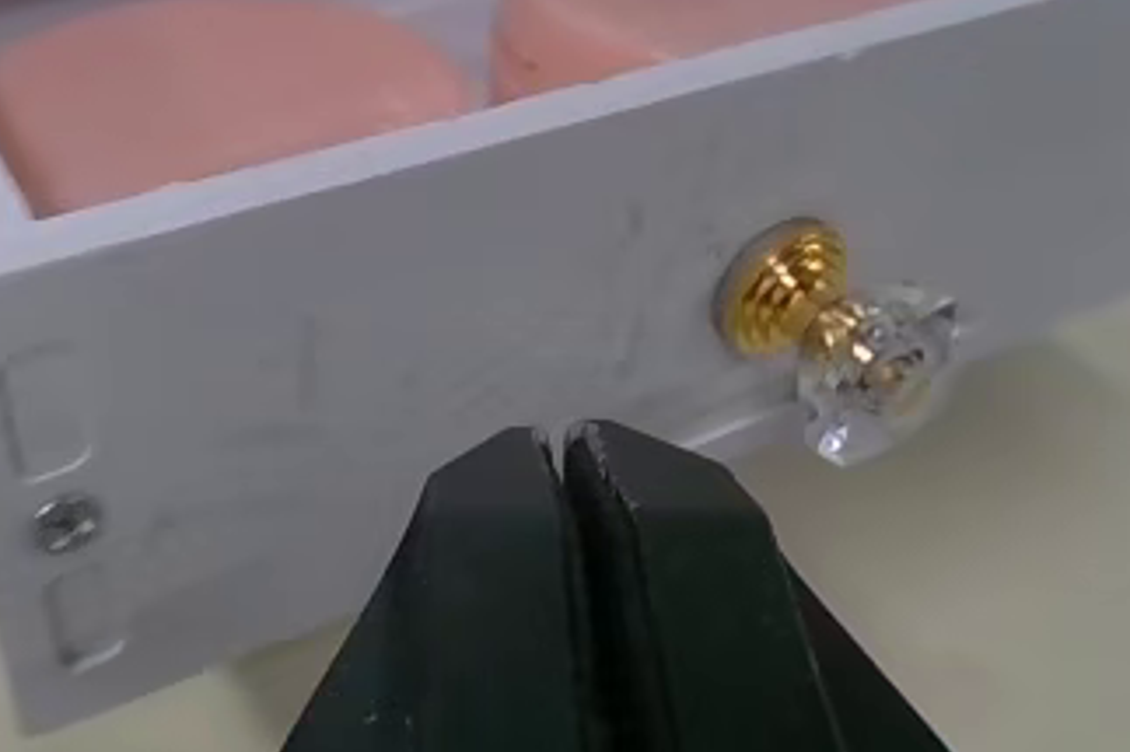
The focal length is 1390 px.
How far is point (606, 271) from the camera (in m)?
0.119
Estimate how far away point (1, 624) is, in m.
0.111
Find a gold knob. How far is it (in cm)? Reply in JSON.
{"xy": [792, 281], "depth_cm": 12.7}
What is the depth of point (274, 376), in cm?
10.8
